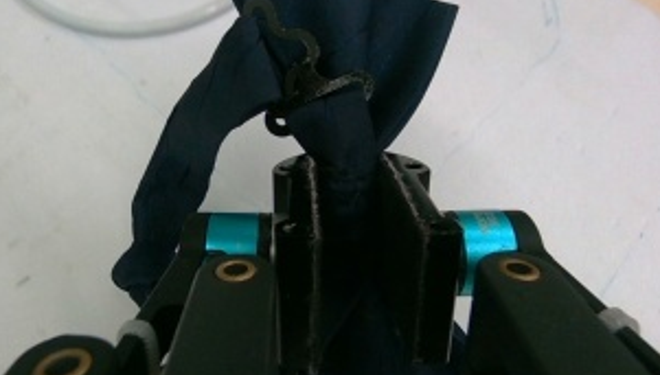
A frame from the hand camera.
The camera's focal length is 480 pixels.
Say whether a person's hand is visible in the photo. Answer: No, there is no person's hand in view.
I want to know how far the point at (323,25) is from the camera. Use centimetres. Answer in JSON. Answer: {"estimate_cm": 8.6}
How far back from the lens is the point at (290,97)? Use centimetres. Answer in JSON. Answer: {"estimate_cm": 8.5}
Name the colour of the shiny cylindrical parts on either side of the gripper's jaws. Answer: Bright teal blue
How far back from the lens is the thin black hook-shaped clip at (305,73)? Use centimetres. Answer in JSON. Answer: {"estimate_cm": 8.4}
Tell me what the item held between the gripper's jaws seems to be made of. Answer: It seems to be made of fabric.
